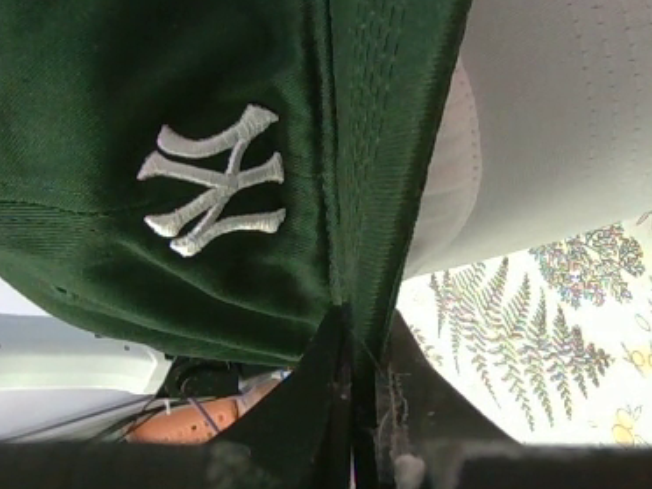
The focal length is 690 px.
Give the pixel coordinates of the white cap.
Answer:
(614, 27)

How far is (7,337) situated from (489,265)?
411mm

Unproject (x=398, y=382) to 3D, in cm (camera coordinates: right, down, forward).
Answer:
(1.0, 1.9, 9.6)

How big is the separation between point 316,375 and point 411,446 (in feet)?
0.095

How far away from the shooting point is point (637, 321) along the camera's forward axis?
0.284 meters

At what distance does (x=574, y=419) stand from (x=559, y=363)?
0.029 m

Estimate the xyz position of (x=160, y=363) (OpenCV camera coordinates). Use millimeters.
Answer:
(-157, 114, 671)

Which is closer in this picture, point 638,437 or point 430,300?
point 638,437

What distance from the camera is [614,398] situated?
30.8 centimetres

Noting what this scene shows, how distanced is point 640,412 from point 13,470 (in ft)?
1.010

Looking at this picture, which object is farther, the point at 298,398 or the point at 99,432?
the point at 99,432

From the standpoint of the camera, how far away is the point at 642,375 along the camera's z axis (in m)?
0.288

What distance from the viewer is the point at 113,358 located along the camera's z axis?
64.2 centimetres

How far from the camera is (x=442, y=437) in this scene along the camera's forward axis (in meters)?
0.078

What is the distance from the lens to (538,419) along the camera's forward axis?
36.7cm

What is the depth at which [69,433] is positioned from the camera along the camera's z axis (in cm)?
101.8

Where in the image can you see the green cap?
(158, 27)

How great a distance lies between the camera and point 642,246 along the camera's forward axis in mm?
272

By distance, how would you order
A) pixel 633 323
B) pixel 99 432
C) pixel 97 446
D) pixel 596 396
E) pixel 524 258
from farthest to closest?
pixel 99 432
pixel 524 258
pixel 596 396
pixel 633 323
pixel 97 446
